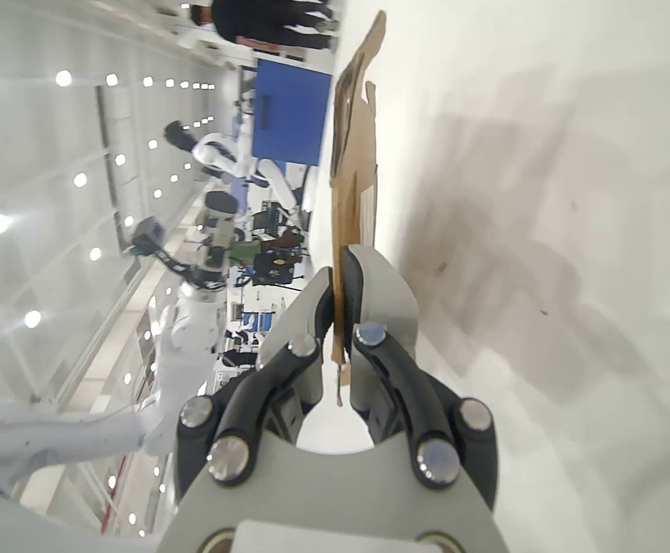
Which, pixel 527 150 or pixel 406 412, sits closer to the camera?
pixel 406 412

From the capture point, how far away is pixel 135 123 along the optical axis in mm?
5325

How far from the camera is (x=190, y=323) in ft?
1.57

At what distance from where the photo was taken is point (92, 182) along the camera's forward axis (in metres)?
4.56

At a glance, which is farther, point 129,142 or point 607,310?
point 129,142

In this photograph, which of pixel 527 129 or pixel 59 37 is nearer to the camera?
pixel 527 129

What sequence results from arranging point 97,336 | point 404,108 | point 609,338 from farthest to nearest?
1. point 97,336
2. point 404,108
3. point 609,338

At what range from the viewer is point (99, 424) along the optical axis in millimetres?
536

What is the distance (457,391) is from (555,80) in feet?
0.58

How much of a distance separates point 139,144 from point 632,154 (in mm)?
7219

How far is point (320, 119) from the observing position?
4.159ft

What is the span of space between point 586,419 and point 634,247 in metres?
0.07

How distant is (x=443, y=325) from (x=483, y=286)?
0.04 m

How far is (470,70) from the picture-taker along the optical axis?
0.600 ft

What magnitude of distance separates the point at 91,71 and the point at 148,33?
72.85 inches

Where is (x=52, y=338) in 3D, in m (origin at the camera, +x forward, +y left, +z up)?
(4.003, 4.214, -0.936)

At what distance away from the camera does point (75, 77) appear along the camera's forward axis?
3.89 metres

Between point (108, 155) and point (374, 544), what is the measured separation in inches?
260.96

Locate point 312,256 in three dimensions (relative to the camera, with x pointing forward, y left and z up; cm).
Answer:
(60.2, 3.6, 4.3)

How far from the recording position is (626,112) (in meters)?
0.10

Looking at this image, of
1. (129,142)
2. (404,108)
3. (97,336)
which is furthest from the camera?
(129,142)

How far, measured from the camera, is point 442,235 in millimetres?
204

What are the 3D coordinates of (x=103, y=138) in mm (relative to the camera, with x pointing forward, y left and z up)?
(4657, 4027, 2412)
